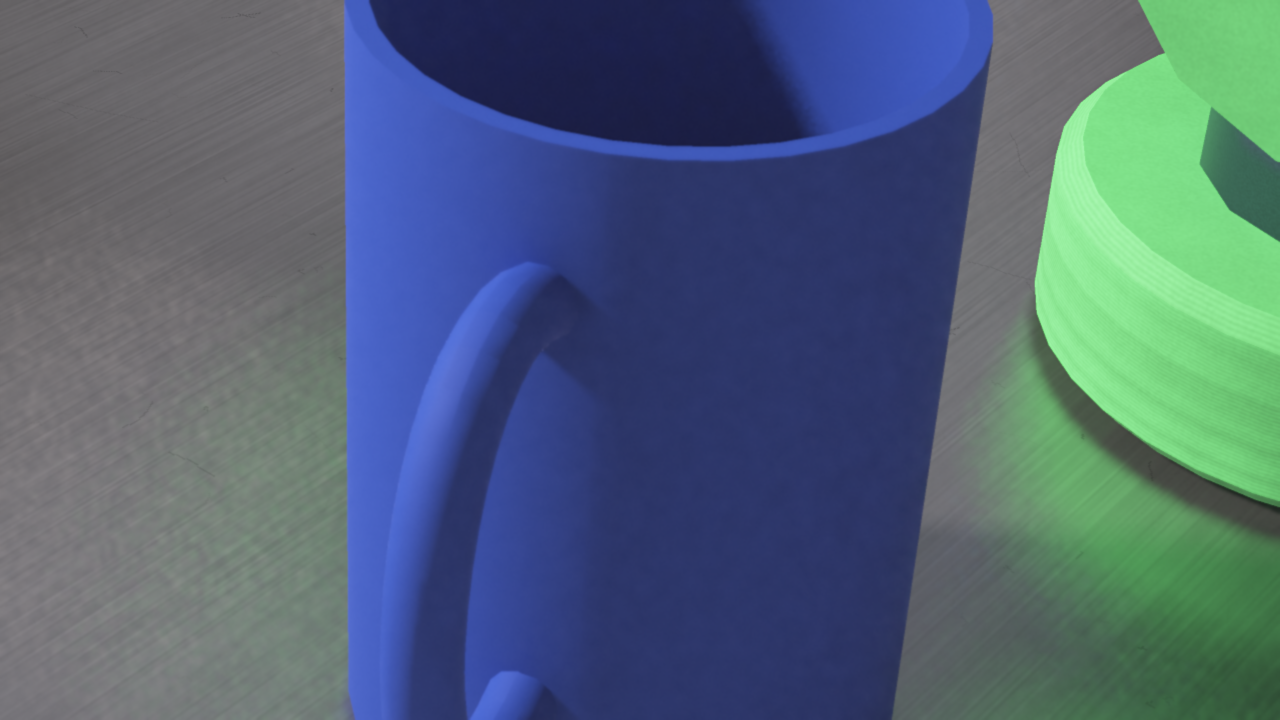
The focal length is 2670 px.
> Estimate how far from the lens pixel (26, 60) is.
54.0 centimetres
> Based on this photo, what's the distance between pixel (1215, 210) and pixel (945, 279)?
12.8 centimetres
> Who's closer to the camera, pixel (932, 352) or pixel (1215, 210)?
Pixel (932, 352)
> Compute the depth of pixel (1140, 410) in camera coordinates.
44.6 centimetres
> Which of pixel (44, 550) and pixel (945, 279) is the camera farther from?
Pixel (44, 550)
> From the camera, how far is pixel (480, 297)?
30.3 centimetres
